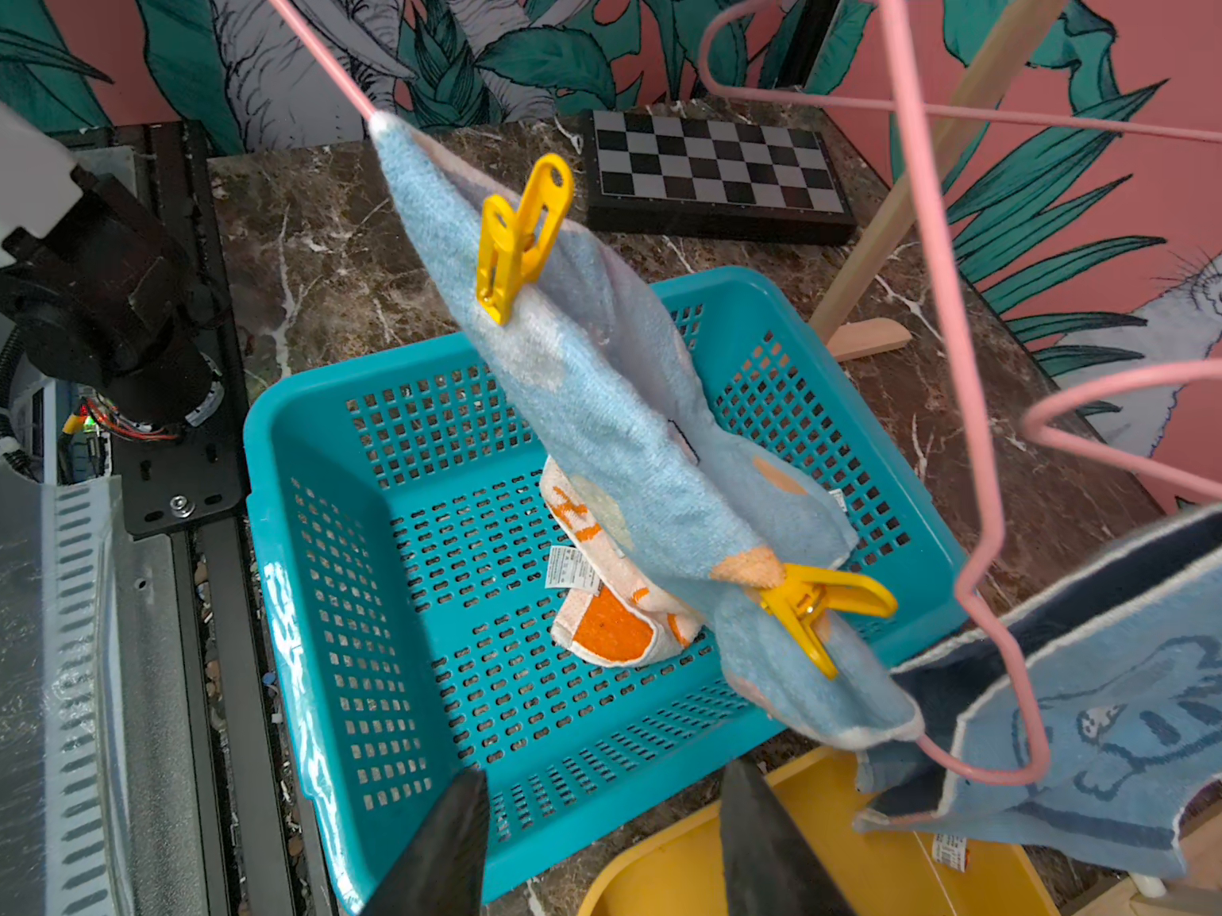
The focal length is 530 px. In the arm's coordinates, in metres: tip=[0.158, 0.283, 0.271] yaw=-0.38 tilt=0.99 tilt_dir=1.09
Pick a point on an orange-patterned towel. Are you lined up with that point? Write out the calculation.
Orange-patterned towel: pixel (608, 630)
Going straight down, the gripper lands at: (541, 808)
Gap right in the image: about 0.043 m
Gap up in the image: about 0.097 m
Image right, in the arm's axes = (cos(yaw), sin(yaw)) = (cos(-0.38), sin(-0.38)) = (0.929, -0.371)
Image up, in the arm's axes = (-sin(yaw), cos(yaw)) = (0.371, 0.929)
Move = gap right * image right + gap up * image up = 0.043 * (0.929, -0.371) + 0.097 * (0.371, 0.929) = (0.076, 0.074) m
Target = tip + move = (0.158, 0.283) + (0.076, 0.074) = (0.234, 0.357) m
Length of the move = sqrt(0.076^2 + 0.074^2) = 0.106 m
Lined up (within 0.02 m)? 0.106 >= 0.02, so no
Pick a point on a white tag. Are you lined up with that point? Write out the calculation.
White tag: pixel (572, 568)
Going straight down, the gripper lands at: (541, 808)
Gap right in the image: about 0.017 m
Gap up in the image: about 0.135 m
Image right, in the arm's axes = (cos(yaw), sin(yaw)) = (cos(-0.38), sin(-0.38)) = (0.929, -0.371)
Image up, in the arm's axes = (-sin(yaw), cos(yaw)) = (0.371, 0.929)
Move = gap right * image right + gap up * image up = 0.017 * (0.929, -0.371) + 0.135 * (0.371, 0.929) = (0.066, 0.119) m
Target = tip + move = (0.158, 0.283) + (0.066, 0.119) = (0.224, 0.402) m
Length of the move = sqrt(0.066^2 + 0.119^2) = 0.136 m
Lined up (within 0.02 m)? 0.136 >= 0.02, so no
